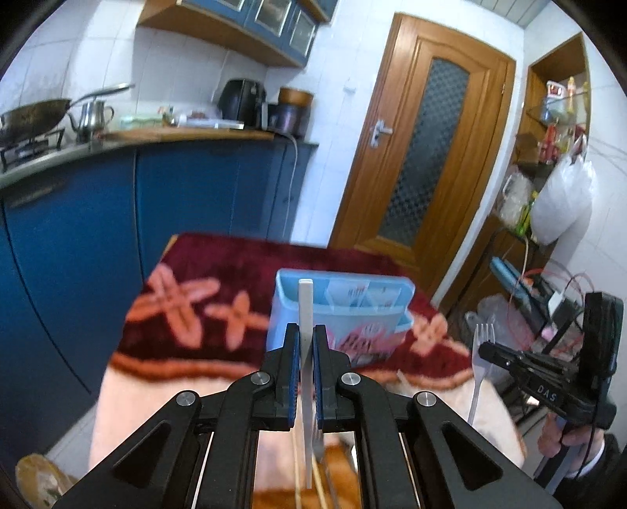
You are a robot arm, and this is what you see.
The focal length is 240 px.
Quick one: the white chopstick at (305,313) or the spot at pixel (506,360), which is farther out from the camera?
The spot at pixel (506,360).
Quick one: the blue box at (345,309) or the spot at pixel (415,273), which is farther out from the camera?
The spot at pixel (415,273).
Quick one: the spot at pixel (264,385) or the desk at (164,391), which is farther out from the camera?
The desk at (164,391).
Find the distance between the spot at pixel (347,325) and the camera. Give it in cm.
It's roughly 25.9 centimeters from the lens.
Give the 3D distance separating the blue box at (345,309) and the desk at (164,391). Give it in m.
0.222 meters or so.
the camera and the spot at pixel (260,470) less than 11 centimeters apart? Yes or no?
No
